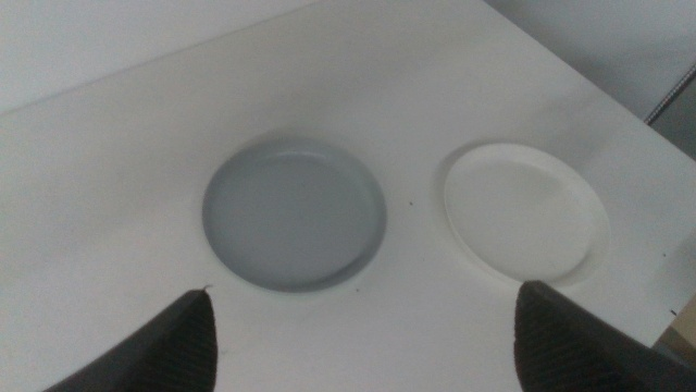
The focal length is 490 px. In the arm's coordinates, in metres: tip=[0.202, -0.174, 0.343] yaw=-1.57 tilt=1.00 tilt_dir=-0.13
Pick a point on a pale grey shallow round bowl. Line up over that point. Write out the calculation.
Pale grey shallow round bowl: at (295, 212)
Going straight down, the gripper lands: below the image
Error right in the image ≈ 0.000 m
Error up in the image ≈ 0.252 m
Image right, in the arm's axes = (cos(yaw), sin(yaw)) = (cos(-1.57), sin(-1.57)) = (0.001, -1.000)
Image up, in the arm's axes = (-sin(yaw), cos(yaw)) = (1.000, 0.001)
Move = error right × image right + error up × image up = 0.000 × (0.001, -1.000) + 0.252 × (1.000, 0.001) = (0.252, 0.000) m
Target = tip + move = (0.202, -0.174) + (0.252, 0.000) = (0.454, -0.174) m
Length of the move = √(0.252² + 0.000²) = 0.252 m
Lined up to begin with (within 0.02 m)? 0.252 ≥ 0.02, so no
